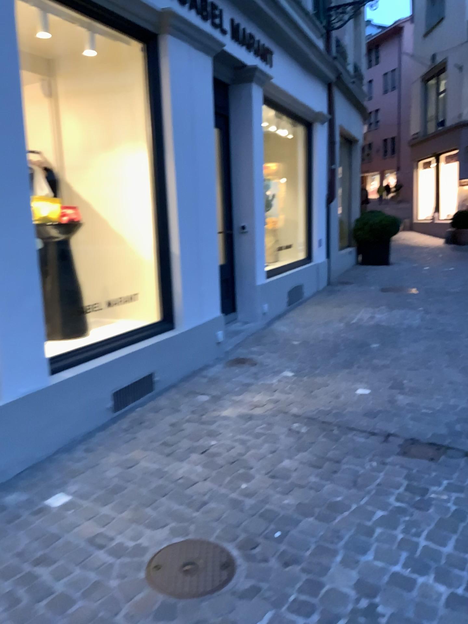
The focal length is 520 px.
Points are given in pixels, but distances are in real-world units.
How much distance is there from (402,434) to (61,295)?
237cm

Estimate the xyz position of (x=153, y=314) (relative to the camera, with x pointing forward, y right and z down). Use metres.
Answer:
(4.25, -0.65, 0.08)

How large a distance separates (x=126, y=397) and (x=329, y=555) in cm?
189

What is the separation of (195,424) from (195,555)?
1.22 m

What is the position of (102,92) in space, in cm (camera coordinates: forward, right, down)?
(408, -102, -166)

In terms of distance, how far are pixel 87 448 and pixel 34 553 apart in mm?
882

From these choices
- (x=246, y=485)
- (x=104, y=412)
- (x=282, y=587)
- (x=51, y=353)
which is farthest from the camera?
(x=104, y=412)

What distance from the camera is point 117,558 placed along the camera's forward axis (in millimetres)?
1992

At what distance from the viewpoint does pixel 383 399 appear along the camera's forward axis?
3506 millimetres

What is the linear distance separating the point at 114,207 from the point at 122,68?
3.44 ft

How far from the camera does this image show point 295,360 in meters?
4.38

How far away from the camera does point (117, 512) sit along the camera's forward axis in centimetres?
230

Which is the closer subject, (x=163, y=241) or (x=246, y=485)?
(x=246, y=485)

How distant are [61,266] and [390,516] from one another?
8.47 feet

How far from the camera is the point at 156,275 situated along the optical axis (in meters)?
4.12

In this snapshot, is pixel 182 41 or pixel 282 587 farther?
pixel 182 41

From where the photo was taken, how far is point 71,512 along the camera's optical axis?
230cm

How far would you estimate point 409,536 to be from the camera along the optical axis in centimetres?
208

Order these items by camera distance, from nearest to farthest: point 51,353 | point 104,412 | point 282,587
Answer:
point 282,587
point 51,353
point 104,412

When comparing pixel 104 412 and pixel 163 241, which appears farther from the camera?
pixel 163 241

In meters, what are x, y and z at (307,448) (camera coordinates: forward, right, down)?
(2.85, 0.40, 0.78)

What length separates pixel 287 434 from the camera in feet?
9.95

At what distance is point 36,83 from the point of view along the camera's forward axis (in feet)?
14.1
